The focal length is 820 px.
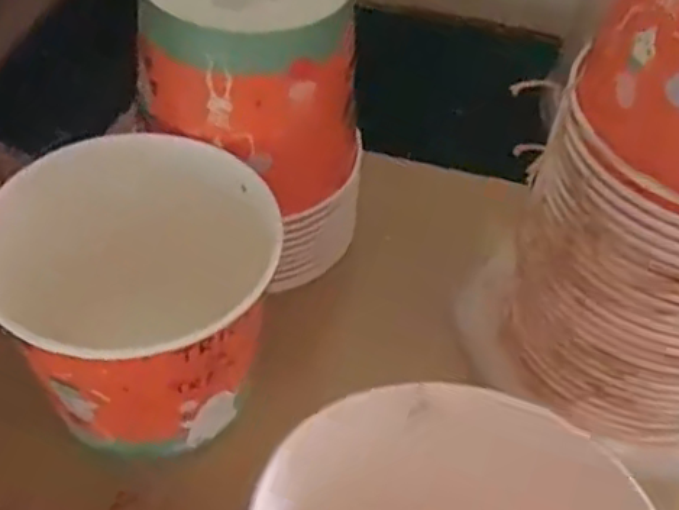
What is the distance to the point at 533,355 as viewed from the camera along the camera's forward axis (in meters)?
0.501

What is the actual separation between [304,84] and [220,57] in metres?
0.053

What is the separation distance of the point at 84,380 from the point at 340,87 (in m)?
0.230

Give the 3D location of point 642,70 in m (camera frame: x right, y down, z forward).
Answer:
(0.135, -0.082, 0.367)

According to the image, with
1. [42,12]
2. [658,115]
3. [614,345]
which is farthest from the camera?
[42,12]

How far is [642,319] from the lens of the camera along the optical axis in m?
0.427

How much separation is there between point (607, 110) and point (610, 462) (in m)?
0.162

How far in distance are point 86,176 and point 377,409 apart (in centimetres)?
20.8

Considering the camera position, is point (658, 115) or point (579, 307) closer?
point (658, 115)

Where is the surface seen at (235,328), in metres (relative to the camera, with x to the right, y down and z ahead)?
(-0.056, 0.039, 0.439)

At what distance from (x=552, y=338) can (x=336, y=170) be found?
0.178 metres

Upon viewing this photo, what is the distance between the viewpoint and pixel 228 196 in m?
0.483

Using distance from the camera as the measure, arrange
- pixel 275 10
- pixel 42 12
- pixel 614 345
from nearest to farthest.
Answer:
pixel 614 345 → pixel 275 10 → pixel 42 12

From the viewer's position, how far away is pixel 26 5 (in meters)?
0.789

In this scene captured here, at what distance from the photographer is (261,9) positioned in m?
0.494

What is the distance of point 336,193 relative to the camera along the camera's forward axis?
555 millimetres

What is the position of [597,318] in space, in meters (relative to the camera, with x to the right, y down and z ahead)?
(0.139, 0.034, 0.445)

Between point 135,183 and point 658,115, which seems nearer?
point 658,115

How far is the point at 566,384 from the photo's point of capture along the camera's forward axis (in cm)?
48.9

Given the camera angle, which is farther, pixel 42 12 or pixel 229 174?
pixel 42 12

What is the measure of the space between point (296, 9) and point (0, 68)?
0.431 metres

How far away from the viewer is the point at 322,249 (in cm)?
58.1

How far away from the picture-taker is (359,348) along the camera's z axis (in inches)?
24.82
